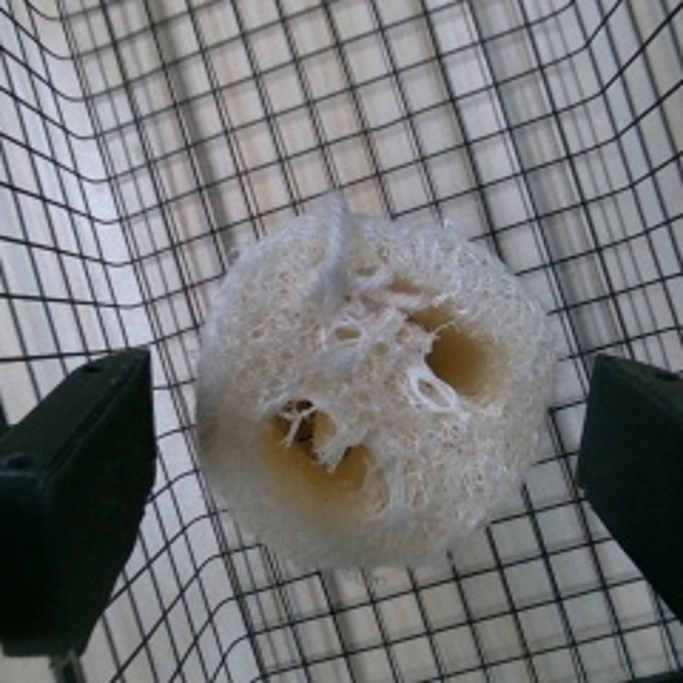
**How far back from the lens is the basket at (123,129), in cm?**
roughly 18.7 cm

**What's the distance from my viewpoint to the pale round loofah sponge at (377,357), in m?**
roughly 0.099 m

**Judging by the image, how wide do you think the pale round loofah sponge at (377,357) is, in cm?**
roughly 5.8 cm

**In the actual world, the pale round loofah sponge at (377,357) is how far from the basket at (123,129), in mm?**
roughly 129 mm

